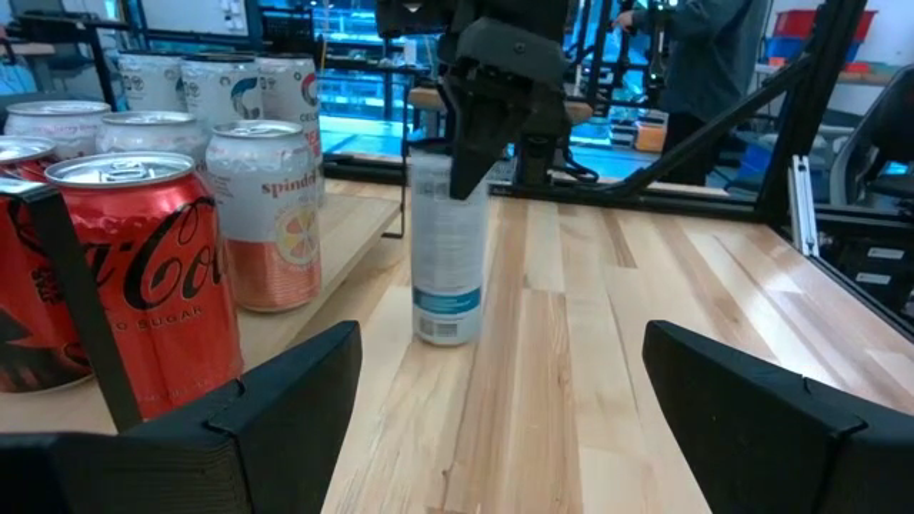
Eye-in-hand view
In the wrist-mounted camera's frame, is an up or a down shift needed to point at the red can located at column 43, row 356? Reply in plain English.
It's down.
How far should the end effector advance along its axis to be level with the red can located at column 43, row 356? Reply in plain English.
Estimated 9.9 cm.
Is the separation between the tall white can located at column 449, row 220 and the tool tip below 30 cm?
yep
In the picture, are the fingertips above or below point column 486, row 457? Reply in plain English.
The fingertips appear above point column 486, row 457 in the picture.
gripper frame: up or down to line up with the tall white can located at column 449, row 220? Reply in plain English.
The gripper should go down.
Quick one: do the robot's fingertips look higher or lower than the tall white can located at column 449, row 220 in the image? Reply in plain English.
The robot's fingertips are lower in the image.
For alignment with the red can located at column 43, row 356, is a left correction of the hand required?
yep
